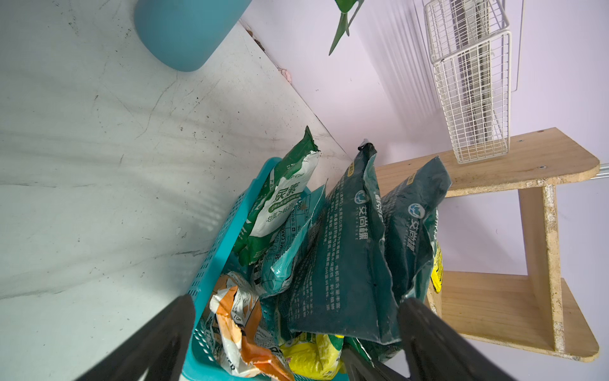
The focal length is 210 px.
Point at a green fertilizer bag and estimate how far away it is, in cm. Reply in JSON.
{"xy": [286, 181], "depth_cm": 23.5}
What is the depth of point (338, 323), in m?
0.18
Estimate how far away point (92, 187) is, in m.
0.24
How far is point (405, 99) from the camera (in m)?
0.55
